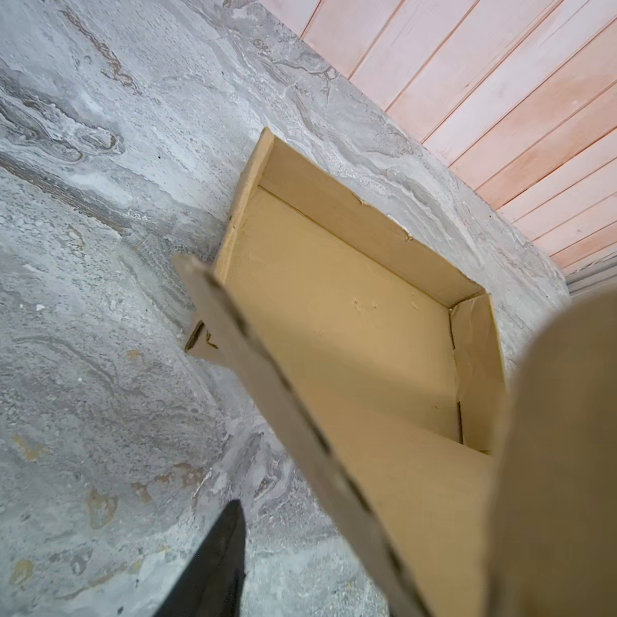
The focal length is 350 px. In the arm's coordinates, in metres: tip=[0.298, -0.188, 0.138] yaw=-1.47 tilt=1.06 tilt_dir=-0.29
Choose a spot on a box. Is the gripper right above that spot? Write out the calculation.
Box: at (348, 326)
Going straight down, the gripper lands at: (177, 514)
Error right in the picture: about 0.118 m
Error up in the picture: about 0.132 m
Picture right, in the arm's axes = (cos(yaw), sin(yaw)) = (cos(-1.47), sin(-1.47)) = (0.101, -0.995)
Picture up, in the arm's axes = (-sin(yaw), cos(yaw)) = (0.995, 0.101)
Move = error right * picture right + error up * picture up = 0.118 * (0.101, -0.995) + 0.132 * (0.995, 0.101) = (0.143, -0.104) m
New position = tip + move = (0.298, -0.188) + (0.143, -0.104) = (0.441, -0.292) m
Distance to move = sqrt(0.143^2 + (-0.104)^2) = 0.177 m
Lined up (within 0.02 m)? 0.177 >= 0.02, so no
